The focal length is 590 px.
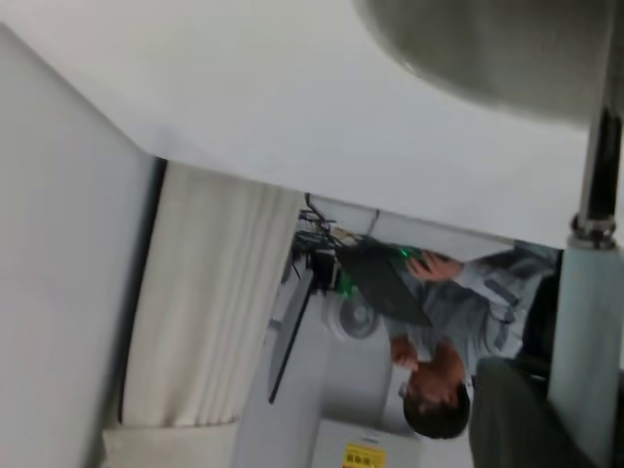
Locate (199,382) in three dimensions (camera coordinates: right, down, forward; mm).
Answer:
(-145, 194, 805)

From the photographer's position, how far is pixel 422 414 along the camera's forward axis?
2.167 meters

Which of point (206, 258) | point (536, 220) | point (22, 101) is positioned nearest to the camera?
point (22, 101)

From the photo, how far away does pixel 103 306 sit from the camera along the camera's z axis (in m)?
0.755

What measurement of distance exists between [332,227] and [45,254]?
1037 mm

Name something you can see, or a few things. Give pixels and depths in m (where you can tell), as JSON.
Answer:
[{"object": "person", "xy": [439, 381], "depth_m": 2.169}, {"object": "cup", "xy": [507, 50]}, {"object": "curtain", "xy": [206, 312], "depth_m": 0.797}]

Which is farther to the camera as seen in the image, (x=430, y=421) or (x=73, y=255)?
(x=430, y=421)

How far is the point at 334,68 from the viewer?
0.360m

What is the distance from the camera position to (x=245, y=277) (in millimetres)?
822

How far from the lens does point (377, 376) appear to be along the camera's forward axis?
3432 mm

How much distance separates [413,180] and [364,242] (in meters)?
1.221

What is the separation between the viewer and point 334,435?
11.116ft

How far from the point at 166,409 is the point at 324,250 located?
4.541 ft

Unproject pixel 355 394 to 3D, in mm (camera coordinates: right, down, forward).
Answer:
(279, 894, 3427)

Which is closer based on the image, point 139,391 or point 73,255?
point 73,255

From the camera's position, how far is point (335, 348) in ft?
11.291

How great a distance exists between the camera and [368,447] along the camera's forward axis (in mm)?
3371

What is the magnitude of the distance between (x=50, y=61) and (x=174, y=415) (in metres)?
0.497
